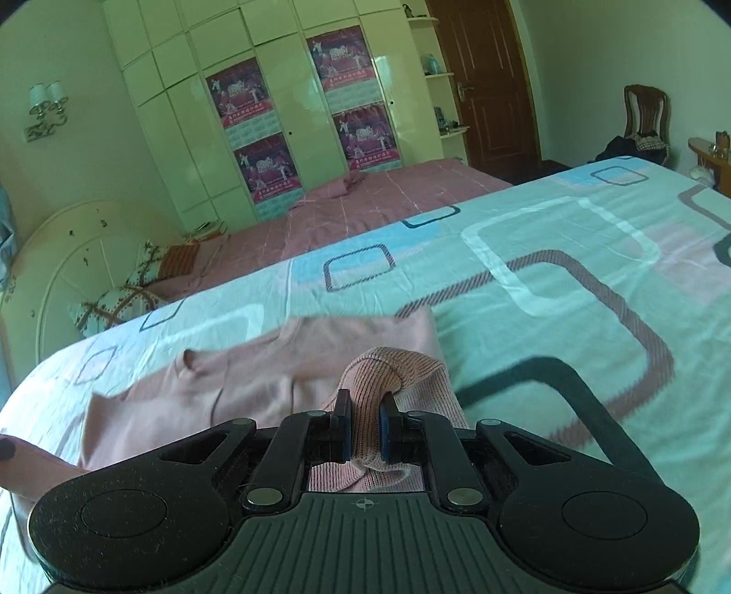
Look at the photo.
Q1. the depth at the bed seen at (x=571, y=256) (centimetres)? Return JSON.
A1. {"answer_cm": 38}

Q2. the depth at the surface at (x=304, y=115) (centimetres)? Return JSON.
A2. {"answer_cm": 205}

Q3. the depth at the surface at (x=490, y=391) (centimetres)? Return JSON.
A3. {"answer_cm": 28}

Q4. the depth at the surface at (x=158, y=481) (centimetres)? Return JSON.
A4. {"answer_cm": 5}

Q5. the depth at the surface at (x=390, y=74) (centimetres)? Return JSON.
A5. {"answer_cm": 195}

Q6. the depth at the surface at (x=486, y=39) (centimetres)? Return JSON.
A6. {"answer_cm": 215}

